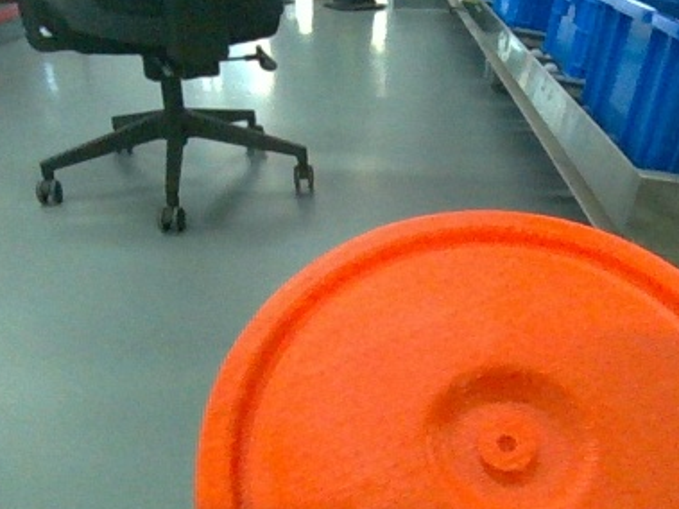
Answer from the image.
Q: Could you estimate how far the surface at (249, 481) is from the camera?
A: 62mm.
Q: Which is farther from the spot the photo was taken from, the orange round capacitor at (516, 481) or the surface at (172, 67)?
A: The surface at (172, 67).
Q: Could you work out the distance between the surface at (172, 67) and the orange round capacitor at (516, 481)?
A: 1661mm.
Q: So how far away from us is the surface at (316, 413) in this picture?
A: 63mm.
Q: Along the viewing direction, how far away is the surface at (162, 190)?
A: 1822mm.
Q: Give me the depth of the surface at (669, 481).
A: 59mm.
